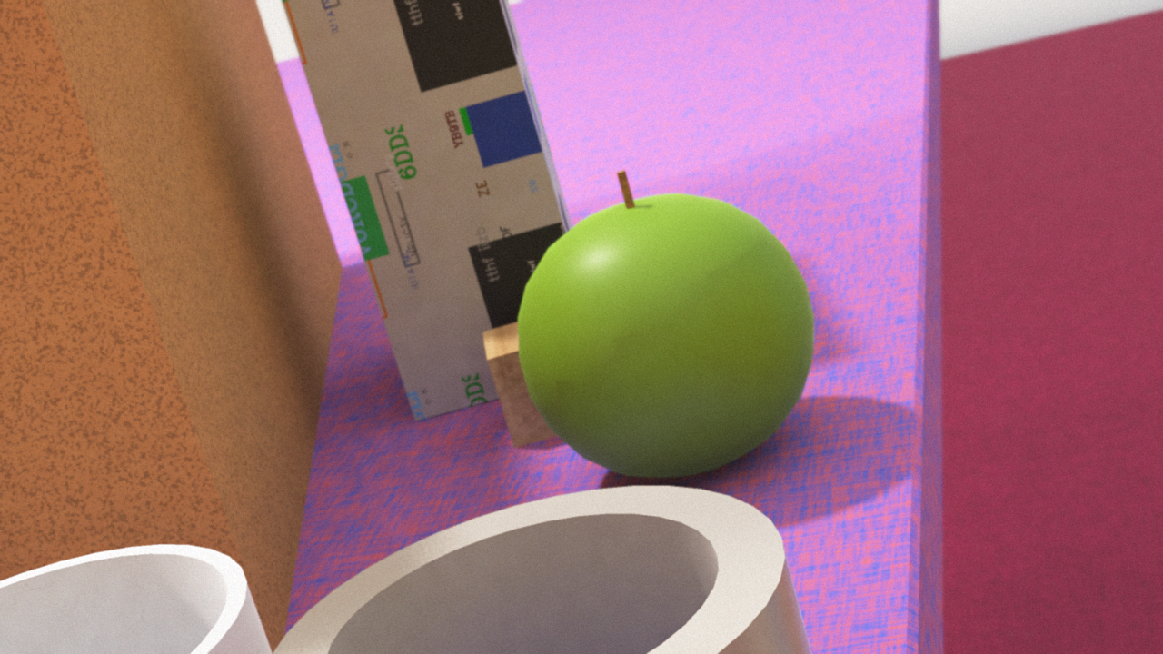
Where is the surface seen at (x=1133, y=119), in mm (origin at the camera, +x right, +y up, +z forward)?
(1138, 428, 3869)

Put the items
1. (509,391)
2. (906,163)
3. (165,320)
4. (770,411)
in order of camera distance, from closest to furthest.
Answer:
(165,320) < (770,411) < (509,391) < (906,163)

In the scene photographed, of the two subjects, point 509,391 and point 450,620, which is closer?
point 450,620

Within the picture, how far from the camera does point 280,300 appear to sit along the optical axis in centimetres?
64.1

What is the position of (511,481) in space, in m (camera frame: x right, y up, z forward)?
(-0.020, -0.045, 0.546)

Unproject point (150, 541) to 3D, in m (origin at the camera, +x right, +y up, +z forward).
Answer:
(-0.105, -0.052, 0.458)

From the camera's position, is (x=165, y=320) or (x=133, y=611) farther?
(x=165, y=320)

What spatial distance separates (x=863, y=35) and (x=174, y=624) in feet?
2.54

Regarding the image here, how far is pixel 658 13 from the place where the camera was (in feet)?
4.30

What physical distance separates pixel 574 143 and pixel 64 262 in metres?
0.55

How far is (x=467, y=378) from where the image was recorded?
614mm

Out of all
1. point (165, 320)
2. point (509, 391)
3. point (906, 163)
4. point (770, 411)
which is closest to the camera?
point (165, 320)

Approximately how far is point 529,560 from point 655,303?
106mm

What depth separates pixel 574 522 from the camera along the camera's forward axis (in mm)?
384

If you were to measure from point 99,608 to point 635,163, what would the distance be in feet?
1.93

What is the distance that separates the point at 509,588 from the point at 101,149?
0.14 m

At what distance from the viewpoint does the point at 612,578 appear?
0.39m

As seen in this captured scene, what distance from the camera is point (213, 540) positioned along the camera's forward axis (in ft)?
1.50

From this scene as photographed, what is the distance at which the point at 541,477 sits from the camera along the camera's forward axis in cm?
54.2

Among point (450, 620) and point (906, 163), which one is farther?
point (906, 163)

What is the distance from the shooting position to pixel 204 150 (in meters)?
0.58

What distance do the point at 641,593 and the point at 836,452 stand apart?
132mm

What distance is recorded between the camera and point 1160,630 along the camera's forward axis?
1.98 metres
